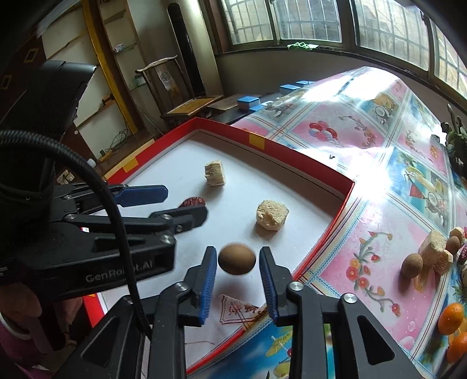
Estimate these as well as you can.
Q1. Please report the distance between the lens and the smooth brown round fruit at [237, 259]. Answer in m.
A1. Roughly 0.112 metres

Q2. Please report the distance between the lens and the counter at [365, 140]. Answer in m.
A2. Roughly 0.218 metres

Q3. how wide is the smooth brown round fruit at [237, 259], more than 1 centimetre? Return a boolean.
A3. True

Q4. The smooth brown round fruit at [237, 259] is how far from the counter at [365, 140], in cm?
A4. Roughly 27.1 centimetres

